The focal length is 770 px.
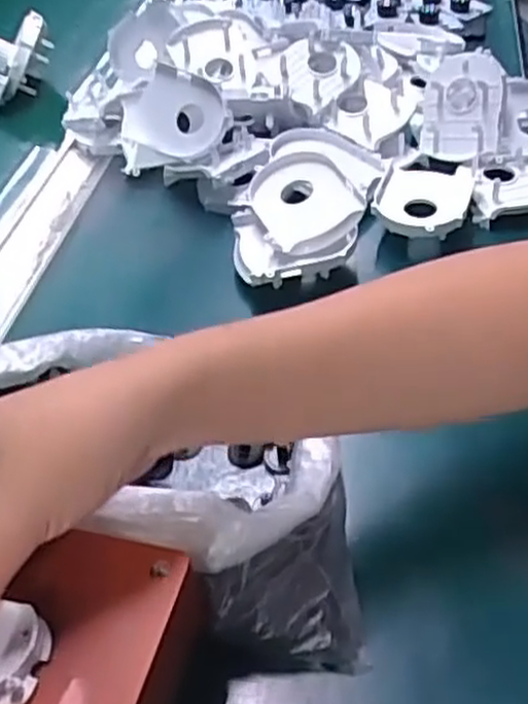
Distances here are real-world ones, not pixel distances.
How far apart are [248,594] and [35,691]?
93 millimetres

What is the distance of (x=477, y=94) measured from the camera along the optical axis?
1.858ft

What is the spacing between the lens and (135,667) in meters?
0.286

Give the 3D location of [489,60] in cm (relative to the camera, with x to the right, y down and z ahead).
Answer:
(17.0, -22.1, 56.5)

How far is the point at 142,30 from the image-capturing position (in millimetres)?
668

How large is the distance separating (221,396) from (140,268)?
11.43 inches

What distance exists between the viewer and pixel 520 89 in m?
0.583

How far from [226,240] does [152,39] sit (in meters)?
0.220

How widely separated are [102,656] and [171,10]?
1.748 feet

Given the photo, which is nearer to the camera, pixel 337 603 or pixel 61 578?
pixel 61 578

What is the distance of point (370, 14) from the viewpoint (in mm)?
766

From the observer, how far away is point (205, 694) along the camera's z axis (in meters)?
0.335

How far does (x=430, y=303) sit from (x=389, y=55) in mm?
427

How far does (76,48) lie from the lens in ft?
2.833

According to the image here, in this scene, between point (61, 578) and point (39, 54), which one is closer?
point (61, 578)

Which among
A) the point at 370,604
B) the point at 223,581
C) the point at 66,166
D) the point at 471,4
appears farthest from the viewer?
the point at 471,4

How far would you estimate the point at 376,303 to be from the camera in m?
0.318

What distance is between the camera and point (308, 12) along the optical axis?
30.71 inches

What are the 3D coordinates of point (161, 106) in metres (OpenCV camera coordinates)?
(-0.080, -0.191, 0.597)

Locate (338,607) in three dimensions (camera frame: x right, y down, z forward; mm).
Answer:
(33, 111, 345)

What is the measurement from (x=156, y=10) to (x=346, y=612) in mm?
517

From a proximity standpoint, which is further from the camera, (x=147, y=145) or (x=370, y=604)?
(x=147, y=145)

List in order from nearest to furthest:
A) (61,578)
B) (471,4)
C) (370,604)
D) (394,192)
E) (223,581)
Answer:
1. (61,578)
2. (223,581)
3. (370,604)
4. (394,192)
5. (471,4)
